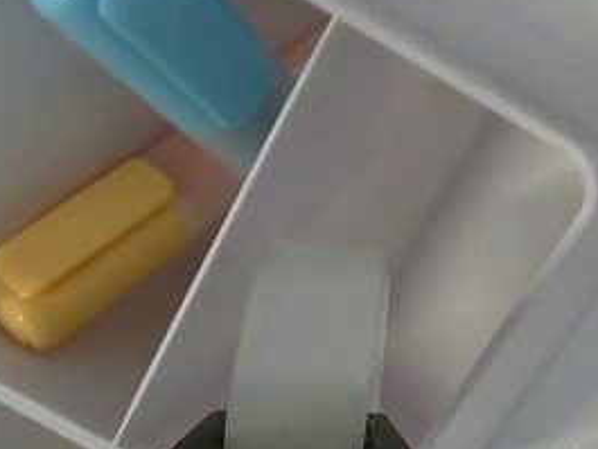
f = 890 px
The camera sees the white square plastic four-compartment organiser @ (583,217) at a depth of 14.5 centimetres.
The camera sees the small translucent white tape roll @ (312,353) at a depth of 13.1 centimetres.
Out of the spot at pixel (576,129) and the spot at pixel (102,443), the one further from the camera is the spot at pixel (576,129).
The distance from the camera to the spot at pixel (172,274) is 20.3 centimetres.
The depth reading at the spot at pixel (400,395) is 23.7 centimetres.
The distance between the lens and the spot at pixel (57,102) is 17.6 centimetres.
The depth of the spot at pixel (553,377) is 21.7 centimetres.
